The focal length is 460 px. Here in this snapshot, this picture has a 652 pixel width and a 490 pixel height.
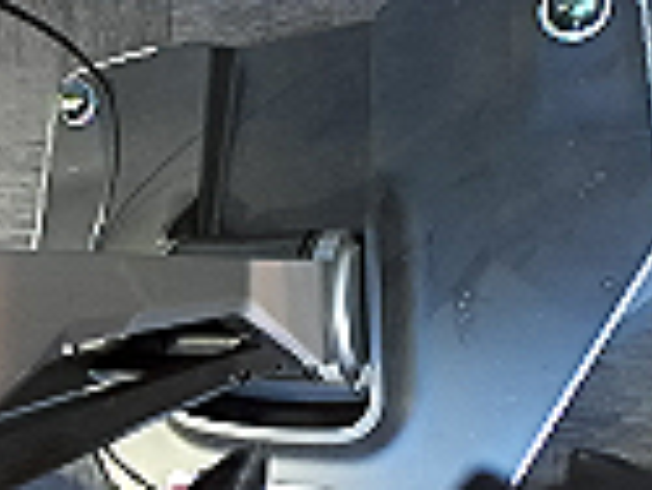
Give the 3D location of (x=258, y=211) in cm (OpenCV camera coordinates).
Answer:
(-7.2, -3.6, 49.1)

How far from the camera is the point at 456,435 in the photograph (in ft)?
1.194

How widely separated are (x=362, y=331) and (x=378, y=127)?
19.4cm

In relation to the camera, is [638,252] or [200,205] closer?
[638,252]

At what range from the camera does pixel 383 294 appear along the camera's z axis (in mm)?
402

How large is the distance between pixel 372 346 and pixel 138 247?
28.6cm

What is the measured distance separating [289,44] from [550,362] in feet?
1.431

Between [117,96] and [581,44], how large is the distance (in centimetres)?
49.9

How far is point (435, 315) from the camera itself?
1.264 ft

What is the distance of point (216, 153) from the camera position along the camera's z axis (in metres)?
0.513

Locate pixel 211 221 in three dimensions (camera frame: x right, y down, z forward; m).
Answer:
(-0.124, -0.025, 0.498)

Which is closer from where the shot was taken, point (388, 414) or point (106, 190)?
point (388, 414)

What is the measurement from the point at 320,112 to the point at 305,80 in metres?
0.048

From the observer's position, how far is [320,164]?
480 millimetres

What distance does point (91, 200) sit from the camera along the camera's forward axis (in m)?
0.543

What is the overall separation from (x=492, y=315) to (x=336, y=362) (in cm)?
13.4

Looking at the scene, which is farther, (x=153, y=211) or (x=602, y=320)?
(x=153, y=211)

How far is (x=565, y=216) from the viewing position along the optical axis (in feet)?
1.194

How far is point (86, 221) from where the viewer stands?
0.540 meters

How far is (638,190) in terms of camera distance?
34.9 cm

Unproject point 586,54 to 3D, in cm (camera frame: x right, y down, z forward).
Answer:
(22.0, -16.1, 37.8)
